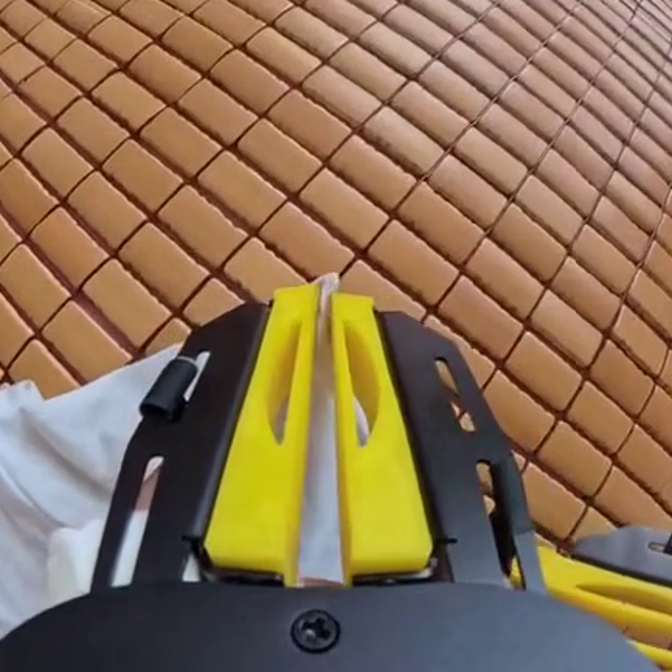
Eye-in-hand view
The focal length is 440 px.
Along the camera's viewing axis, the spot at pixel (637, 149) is twenty centimetres out.
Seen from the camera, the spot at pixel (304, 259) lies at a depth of seventeen centimetres.
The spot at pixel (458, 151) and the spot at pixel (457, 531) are seventeen centimetres apart.
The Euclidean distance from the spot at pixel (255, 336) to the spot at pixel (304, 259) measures eight centimetres.
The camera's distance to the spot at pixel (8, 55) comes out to sixteen centimetres.
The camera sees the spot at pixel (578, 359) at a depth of eighteen centimetres.
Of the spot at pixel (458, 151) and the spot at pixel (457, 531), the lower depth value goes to the spot at pixel (457, 531).
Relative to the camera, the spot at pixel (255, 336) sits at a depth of ten centimetres.
